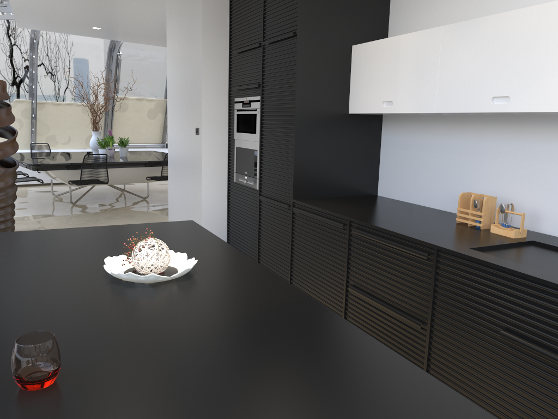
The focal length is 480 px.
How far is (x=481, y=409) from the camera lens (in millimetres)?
1004

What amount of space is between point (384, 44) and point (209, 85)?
6.40ft

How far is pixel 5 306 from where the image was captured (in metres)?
1.47

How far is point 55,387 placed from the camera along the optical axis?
104 centimetres

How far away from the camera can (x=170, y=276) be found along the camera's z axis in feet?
5.90

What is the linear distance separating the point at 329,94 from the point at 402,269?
5.40 feet

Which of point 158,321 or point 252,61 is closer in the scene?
point 158,321

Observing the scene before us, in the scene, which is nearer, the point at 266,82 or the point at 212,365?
the point at 212,365

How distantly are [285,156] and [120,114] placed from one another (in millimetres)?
8399

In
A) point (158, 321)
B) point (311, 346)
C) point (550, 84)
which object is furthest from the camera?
point (550, 84)

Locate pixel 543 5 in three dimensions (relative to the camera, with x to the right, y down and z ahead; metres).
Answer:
(1.28, -0.99, 2.33)

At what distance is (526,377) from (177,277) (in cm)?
148

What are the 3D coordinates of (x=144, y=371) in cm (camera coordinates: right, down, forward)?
(-31, 37, 111)

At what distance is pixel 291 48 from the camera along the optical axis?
3636 mm

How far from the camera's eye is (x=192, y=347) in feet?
4.07

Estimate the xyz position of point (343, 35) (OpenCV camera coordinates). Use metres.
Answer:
(0.49, -1.32, 3.68)

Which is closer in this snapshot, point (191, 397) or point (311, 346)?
point (191, 397)

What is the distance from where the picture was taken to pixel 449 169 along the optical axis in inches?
133

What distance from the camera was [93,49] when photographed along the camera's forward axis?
1021 cm

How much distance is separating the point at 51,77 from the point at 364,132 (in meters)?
8.37

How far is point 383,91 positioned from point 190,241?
1.89 meters

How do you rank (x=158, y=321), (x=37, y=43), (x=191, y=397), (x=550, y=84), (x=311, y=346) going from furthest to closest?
1. (x=37, y=43)
2. (x=550, y=84)
3. (x=158, y=321)
4. (x=311, y=346)
5. (x=191, y=397)

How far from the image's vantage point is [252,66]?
14.1ft
